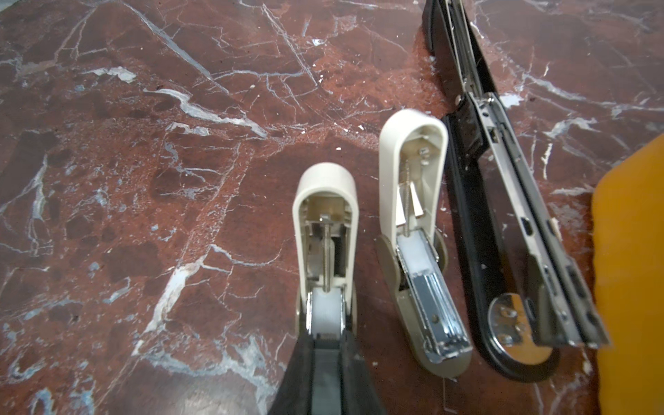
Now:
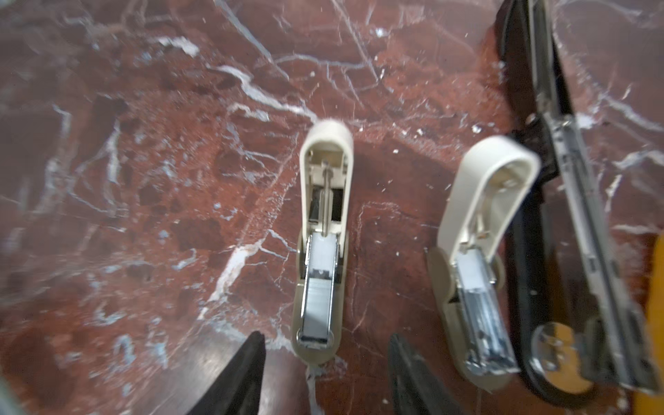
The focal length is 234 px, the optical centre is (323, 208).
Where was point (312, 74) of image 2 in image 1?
[252, 86]
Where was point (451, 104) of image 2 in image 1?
[389, 99]
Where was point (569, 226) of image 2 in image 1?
[502, 193]
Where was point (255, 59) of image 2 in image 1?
[194, 78]
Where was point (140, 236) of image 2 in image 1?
[67, 273]
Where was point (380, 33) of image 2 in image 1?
[316, 43]
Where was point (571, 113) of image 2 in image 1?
[494, 91]
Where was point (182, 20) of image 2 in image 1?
[118, 50]
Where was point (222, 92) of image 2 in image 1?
[160, 113]
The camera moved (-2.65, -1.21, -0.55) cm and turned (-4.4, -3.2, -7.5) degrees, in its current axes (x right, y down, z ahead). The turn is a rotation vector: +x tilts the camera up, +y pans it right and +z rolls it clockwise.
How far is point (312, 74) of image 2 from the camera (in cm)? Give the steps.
In image 1: (252, 86)
Lens distortion: small, but non-square pixels can throw off triangulation
Estimated depth: about 20.3 cm
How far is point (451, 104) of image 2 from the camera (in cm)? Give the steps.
In image 1: (389, 99)
Lens distortion: small
With the camera's turn undone = (389, 99) rotated by (4.4, 3.2, 7.5) degrees = (422, 85)
Shift in x = 422 - 451 = -29 px
Pixels from centre = 422 - 323 = 99 px
Depth = (focal length * move right - pixels from centre * move ahead) / shift = (234 * (-2.65) - 99 * (-0.55)) / (-29) = (-620.1 - (-54.45)) / (-29) = -565.65 / (-29) = 19.5 cm
